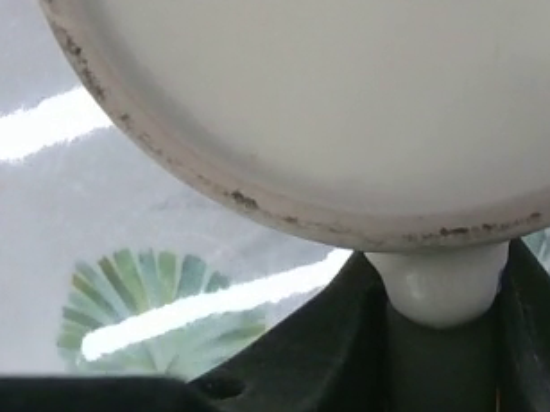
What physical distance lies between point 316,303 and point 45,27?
0.17 metres

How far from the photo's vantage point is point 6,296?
0.915 feet

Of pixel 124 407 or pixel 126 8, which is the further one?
pixel 126 8

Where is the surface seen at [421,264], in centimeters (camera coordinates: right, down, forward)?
(1.9, 0.8, 10.1)

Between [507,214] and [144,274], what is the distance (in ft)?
0.61

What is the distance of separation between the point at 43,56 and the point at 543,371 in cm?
20.7

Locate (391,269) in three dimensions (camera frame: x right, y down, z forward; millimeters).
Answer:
(16, 9, 105)

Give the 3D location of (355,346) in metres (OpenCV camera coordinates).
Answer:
(0.010, 0.016, 0.091)

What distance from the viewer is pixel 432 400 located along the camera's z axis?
0.361 feet

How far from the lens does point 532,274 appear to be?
0.355 feet

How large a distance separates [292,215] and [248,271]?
15.5 cm

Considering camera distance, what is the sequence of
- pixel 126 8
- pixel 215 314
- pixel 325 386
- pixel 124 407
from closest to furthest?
pixel 124 407
pixel 325 386
pixel 126 8
pixel 215 314

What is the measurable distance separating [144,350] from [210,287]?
0.03 m

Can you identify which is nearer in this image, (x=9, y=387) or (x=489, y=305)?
(x=9, y=387)

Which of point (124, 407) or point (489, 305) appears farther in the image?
point (489, 305)

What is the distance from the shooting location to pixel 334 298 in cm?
10.5

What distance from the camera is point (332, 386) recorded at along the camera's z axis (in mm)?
77

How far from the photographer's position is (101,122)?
0.25m

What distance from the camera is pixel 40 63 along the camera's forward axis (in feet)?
0.82

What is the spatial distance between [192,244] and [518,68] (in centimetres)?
17.8

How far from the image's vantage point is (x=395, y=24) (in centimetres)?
8.9

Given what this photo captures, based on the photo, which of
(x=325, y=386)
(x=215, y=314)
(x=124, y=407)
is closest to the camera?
(x=124, y=407)

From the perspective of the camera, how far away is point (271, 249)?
24.5 centimetres
